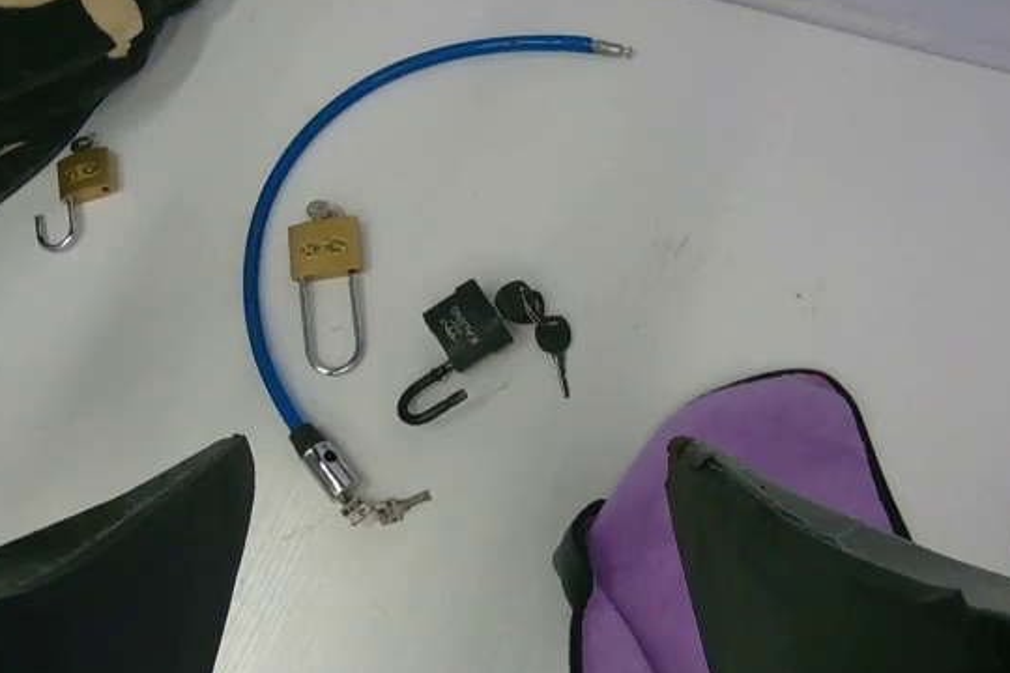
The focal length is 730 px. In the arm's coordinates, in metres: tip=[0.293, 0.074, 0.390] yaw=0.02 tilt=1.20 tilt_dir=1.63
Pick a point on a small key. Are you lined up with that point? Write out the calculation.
Small key: at (552, 333)
Spot straight below the gripper: (516, 560)
Gap right in the picture ≈ 0.032 m
Gap up in the picture ≈ 0.163 m
Picture right, in the arm's axes = (cos(yaw), sin(yaw)) = (cos(0.02), sin(0.02)) = (1.000, 0.020)
Picture up, in the arm's axes = (-sin(yaw), cos(yaw)) = (-0.020, 1.000)
Move = gap right × picture right + gap up × picture up = 0.032 × (1.000, 0.020) + 0.163 × (-0.020, 1.000) = (0.029, 0.164) m
New position = tip + move = (0.293, 0.074) + (0.029, 0.164) = (0.322, 0.238) m
Distance to move = √(0.029² + 0.164²) = 0.167 m
Lined up (within 0.02 m)? 0.167 ≥ 0.02, so no
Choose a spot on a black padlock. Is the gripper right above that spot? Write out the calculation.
Black padlock: at (464, 324)
Spot straight below the gripper: (516, 560)
Gap right in the picture ≈ -0.032 m
Gap up in the picture ≈ 0.166 m
Picture right, in the arm's axes = (cos(yaw), sin(yaw)) = (cos(0.02), sin(0.02)) = (1.000, 0.020)
Picture up, in the arm's axes = (-sin(yaw), cos(yaw)) = (-0.020, 1.000)
Move = gap right × picture right + gap up × picture up = -0.032 × (1.000, 0.020) + 0.166 × (-0.020, 1.000) = (-0.035, 0.165) m
New position = tip + move = (0.293, 0.074) + (-0.035, 0.165) = (0.258, 0.239) m
Distance to move = √((-0.035)² + 0.165²) = 0.169 m
Lined up (within 0.02 m)? 0.169 ≥ 0.02, so no
